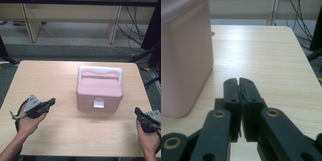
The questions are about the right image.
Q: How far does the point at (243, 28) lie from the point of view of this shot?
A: 0.461 metres
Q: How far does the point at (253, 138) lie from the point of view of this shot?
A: 0.083 metres
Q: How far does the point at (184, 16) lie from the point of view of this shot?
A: 0.151 metres
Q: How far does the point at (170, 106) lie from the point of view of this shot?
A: 0.173 metres
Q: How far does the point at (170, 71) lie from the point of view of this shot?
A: 0.147 metres
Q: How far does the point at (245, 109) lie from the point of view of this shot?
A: 0.081 metres
